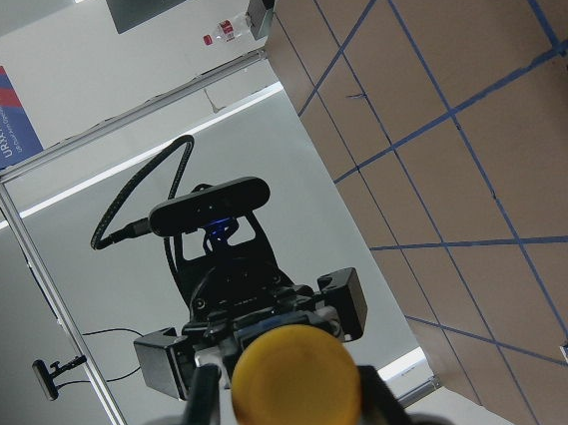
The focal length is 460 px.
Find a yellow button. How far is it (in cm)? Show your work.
Pixel: (295, 388)
Edge pixels: (232, 394), (360, 394)
Apparent span = 360 - 232 = 128 px
Actual span: about 4.2 cm
Distance from the camera = focal length * actual span / apparent span = 460 * 4.2 / 128 = 15.1 cm
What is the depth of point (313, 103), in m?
1.324
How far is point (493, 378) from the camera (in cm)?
111.6
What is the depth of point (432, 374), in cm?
163.1
